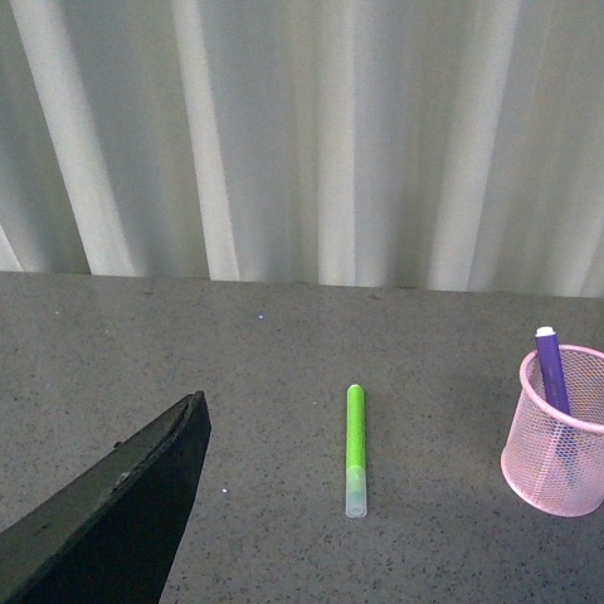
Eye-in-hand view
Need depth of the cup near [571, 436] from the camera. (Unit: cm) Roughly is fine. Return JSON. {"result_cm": 33}
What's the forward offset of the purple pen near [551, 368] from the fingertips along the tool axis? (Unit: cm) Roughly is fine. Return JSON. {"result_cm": 22}
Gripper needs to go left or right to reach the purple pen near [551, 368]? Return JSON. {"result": "right"}
